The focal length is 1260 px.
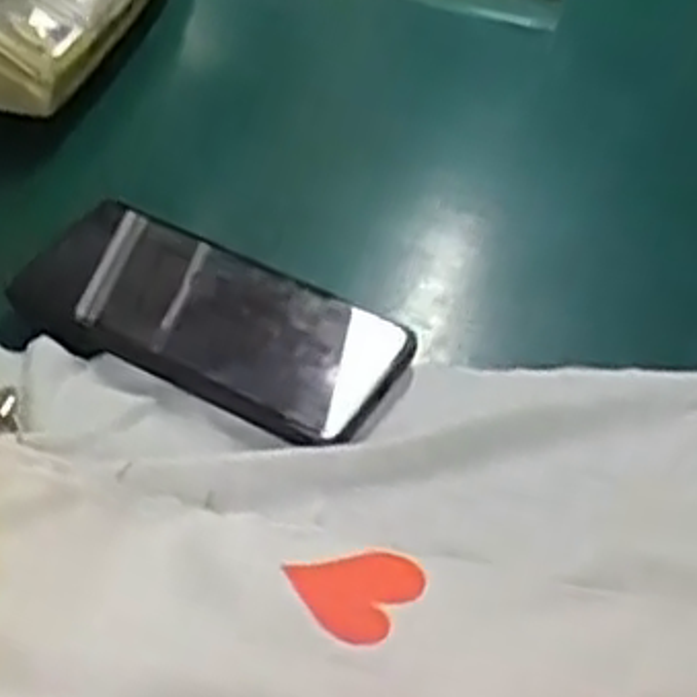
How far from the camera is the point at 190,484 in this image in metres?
0.454

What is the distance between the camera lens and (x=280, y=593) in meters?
0.427

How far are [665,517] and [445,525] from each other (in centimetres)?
8.0

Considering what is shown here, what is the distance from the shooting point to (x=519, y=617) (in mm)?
427

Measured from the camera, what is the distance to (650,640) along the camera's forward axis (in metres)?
0.427

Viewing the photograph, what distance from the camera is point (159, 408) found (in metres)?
0.491

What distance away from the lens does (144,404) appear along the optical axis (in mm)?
491

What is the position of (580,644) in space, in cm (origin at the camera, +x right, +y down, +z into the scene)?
(7.6, 9.8, 42.2)

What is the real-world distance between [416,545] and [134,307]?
0.511ft

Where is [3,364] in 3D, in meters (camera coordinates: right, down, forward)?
(-0.142, 0.007, 0.506)

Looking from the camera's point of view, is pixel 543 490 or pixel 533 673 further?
pixel 543 490

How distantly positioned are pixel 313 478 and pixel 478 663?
0.309 ft

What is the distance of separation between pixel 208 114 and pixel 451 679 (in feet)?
1.853

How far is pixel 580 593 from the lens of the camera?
435 mm

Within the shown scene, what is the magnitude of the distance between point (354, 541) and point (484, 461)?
0.209 ft

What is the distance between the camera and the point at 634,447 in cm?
49.7

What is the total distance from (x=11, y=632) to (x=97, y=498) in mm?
61

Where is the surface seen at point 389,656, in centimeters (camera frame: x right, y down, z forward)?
(1.3, 10.1, 41.2)

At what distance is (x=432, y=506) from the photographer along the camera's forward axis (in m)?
0.460
